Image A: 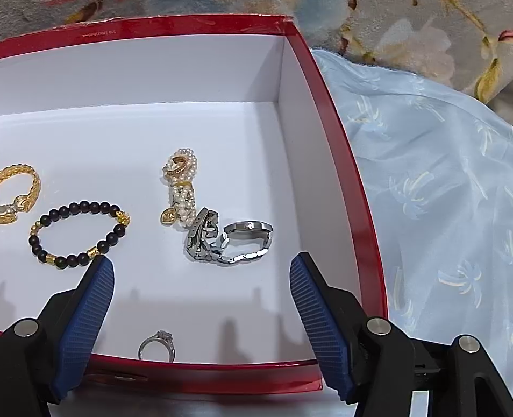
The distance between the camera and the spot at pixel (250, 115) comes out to 29.2cm.
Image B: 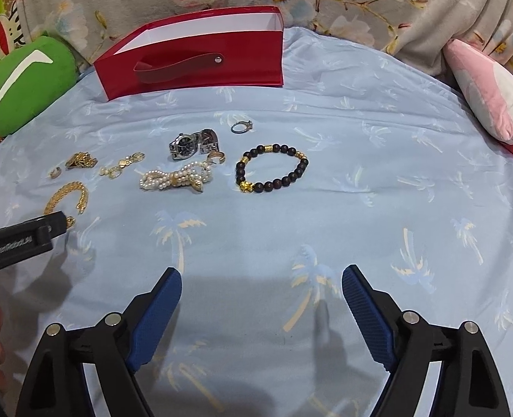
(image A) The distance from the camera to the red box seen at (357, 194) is 14.8cm.
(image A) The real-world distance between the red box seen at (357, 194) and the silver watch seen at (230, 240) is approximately 9.8cm.
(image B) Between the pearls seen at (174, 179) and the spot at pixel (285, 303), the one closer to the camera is the spot at pixel (285, 303).
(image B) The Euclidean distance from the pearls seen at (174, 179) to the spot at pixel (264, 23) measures 47.1cm.
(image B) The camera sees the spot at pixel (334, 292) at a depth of 13.8cm.
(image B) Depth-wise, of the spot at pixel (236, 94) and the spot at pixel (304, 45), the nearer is the spot at pixel (236, 94).
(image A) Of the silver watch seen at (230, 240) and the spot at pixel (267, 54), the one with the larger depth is the spot at pixel (267, 54).
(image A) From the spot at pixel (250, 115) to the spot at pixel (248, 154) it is 4.8cm.
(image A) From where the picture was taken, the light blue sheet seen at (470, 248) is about 24.4cm away.
